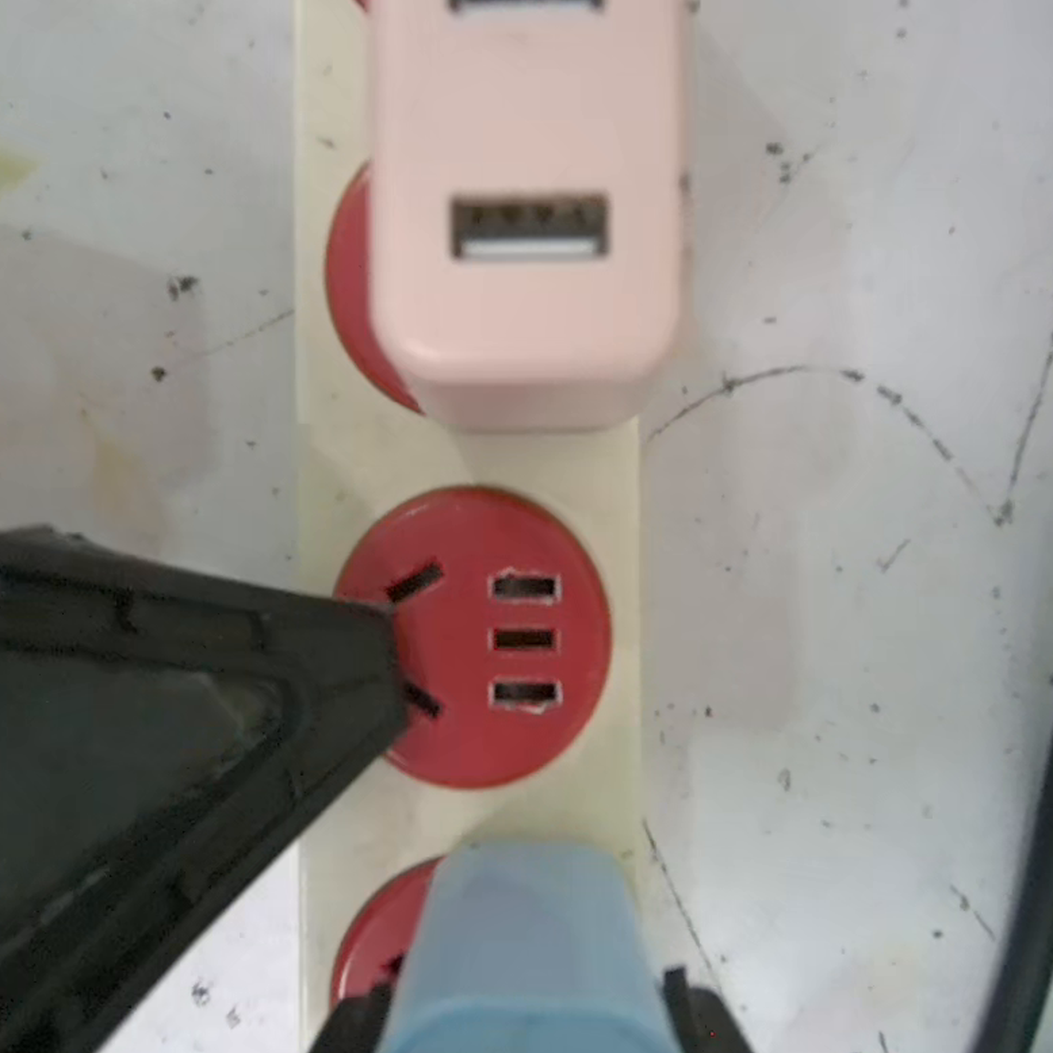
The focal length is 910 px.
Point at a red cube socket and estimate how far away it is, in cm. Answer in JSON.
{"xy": [486, 585], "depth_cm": 11.7}
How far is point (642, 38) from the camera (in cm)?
8.4
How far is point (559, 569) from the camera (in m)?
0.118
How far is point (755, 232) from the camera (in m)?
0.148
